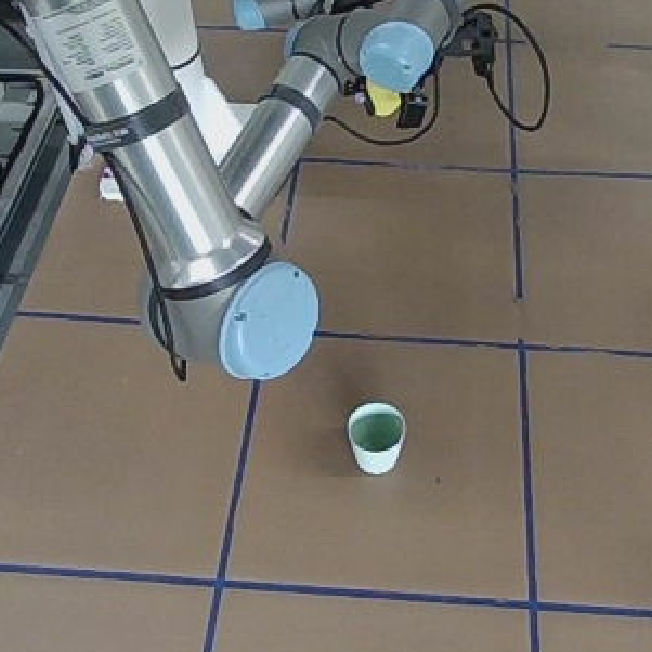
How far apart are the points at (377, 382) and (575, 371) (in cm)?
30.0
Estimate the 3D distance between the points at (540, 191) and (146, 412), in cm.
78.6
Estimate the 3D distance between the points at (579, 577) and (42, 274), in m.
0.954
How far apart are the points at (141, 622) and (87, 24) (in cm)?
69.9
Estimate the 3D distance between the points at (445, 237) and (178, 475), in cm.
59.9
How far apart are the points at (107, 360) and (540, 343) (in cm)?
66.8
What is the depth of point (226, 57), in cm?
166.1
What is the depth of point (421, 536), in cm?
105.9
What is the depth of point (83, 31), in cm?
62.0
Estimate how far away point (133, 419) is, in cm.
116.4
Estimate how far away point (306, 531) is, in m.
1.064
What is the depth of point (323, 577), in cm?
102.8
